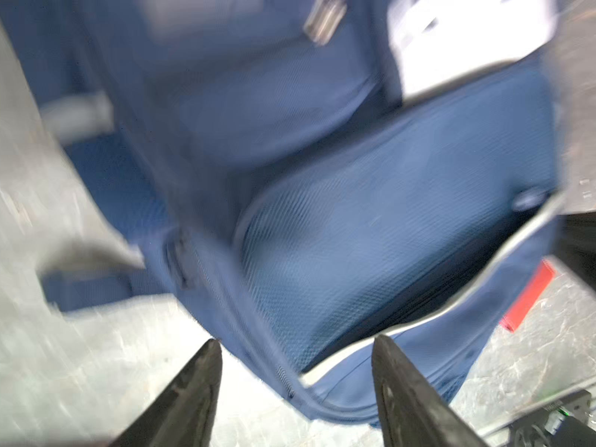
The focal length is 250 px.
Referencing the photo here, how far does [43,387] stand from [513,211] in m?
0.354

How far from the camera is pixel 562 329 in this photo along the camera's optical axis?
0.416 m

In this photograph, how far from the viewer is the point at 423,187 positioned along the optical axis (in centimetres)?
14.7

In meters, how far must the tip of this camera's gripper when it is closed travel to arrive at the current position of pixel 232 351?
0.080

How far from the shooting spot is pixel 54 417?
19.1 cm

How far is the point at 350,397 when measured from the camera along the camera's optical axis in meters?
0.153

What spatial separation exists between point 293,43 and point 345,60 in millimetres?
30

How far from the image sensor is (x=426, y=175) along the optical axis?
0.146m

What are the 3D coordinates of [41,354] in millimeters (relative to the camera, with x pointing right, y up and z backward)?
(-184, -87, -183)

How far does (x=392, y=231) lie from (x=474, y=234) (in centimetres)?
6.6

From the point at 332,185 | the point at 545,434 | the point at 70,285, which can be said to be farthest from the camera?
the point at 545,434

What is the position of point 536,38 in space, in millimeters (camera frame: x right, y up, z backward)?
(158, 115, -160)

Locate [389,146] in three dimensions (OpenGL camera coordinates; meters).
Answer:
(0.048, 0.039, -0.131)

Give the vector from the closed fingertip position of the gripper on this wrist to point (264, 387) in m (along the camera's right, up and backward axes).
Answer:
(-0.031, -0.099, -0.150)

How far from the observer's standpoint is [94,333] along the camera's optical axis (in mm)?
192

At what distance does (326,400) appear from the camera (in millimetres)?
148

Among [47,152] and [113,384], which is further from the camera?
[113,384]

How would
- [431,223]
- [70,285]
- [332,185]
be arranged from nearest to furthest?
[332,185] → [431,223] → [70,285]

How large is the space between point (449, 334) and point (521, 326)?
0.311 metres

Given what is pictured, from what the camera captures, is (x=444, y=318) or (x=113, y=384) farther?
(x=113, y=384)

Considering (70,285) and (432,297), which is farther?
(70,285)

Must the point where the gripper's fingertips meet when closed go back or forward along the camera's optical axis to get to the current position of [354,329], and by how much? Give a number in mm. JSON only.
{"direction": "forward", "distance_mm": 52}

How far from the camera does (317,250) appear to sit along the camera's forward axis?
13.7 centimetres

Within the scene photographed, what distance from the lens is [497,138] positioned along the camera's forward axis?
161mm

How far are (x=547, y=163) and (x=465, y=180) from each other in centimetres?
7.8

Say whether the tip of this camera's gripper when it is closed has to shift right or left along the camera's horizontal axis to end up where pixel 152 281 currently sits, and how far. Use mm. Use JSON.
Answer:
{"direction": "left", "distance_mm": 113}

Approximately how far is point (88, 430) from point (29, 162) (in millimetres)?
192
